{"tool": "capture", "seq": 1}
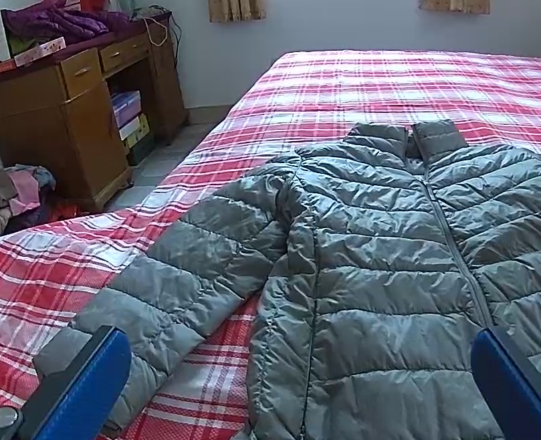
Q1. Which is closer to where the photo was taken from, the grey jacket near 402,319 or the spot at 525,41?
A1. The grey jacket near 402,319

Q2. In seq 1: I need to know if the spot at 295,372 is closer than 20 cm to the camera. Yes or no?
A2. No

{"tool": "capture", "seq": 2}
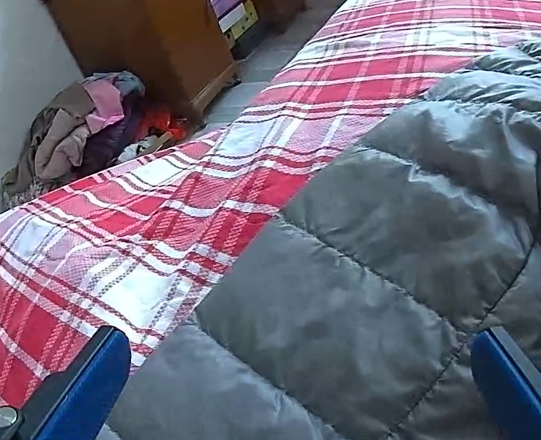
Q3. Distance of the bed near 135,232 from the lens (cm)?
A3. About 29.9 cm

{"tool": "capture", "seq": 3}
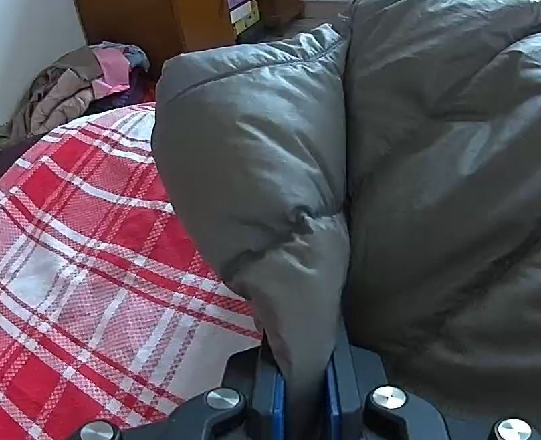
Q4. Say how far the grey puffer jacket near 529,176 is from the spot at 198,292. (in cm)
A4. About 17.2 cm

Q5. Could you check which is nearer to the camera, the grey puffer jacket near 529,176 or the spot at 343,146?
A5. The grey puffer jacket near 529,176

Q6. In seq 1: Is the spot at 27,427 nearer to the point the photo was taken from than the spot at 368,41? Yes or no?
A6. Yes

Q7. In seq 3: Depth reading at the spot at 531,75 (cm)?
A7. About 12.2 cm

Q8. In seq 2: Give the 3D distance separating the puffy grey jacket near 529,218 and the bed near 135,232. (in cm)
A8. About 25.8 cm

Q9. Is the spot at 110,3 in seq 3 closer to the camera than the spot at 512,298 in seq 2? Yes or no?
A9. No

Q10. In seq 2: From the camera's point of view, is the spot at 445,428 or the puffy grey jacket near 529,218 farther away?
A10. The puffy grey jacket near 529,218

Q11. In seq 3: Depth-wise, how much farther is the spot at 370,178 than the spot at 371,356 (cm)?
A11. About 2.9 cm

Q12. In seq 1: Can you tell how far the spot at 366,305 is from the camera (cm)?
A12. About 39.8 cm

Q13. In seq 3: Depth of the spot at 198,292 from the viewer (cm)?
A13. About 22.2 cm

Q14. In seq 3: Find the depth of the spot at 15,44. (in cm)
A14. About 124.5 cm

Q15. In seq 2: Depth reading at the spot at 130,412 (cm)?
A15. About 17.2 cm

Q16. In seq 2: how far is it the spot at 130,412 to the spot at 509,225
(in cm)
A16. About 19.4 cm

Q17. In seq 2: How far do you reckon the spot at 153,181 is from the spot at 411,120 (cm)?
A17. About 23.9 cm

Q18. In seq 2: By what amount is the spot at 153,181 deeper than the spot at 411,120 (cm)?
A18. About 14.4 cm

